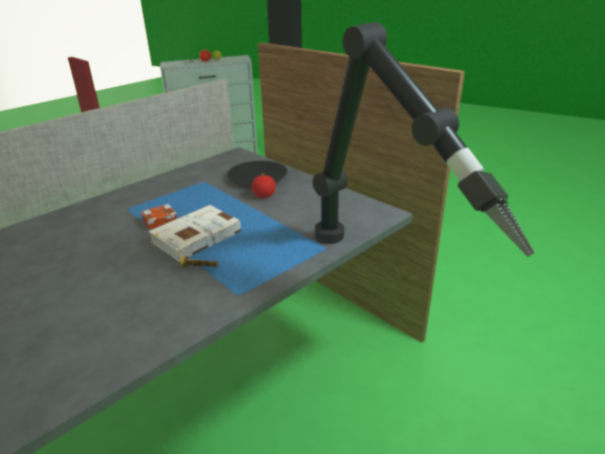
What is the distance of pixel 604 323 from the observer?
6.168ft

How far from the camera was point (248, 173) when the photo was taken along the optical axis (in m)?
1.684

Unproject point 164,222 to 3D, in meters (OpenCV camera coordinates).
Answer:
(-0.406, -0.012, 1.374)

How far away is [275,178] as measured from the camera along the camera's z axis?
163.6 centimetres

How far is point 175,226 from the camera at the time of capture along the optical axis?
4.277 ft

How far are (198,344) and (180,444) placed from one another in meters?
0.644

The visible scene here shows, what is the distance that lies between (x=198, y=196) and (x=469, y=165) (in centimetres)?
92.0

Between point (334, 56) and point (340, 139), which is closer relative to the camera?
point (340, 139)

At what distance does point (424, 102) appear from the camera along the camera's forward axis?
0.926 m

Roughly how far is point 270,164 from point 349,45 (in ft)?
2.589

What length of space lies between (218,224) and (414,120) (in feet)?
2.027

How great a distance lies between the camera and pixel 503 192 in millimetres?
900

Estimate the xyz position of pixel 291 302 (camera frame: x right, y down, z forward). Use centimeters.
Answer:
(-4.7, 31.7, 200.9)

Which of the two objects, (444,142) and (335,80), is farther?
(335,80)

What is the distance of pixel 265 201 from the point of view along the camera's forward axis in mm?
1499

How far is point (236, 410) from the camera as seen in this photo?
153.5cm

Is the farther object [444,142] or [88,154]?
[88,154]
